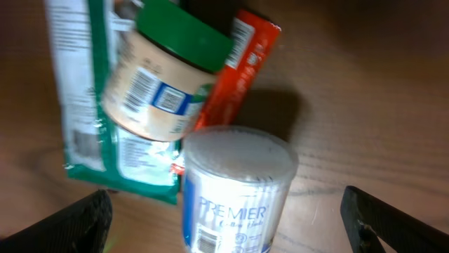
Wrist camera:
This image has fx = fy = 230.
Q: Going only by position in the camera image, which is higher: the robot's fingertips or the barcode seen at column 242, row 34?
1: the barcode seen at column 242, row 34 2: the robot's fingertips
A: 1
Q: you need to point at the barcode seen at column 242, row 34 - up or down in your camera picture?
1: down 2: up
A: 2
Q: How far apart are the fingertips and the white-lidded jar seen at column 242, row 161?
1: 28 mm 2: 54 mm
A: 2
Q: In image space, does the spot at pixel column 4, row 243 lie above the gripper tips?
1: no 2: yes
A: 1
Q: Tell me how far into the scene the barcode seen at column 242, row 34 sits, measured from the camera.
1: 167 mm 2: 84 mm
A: 1
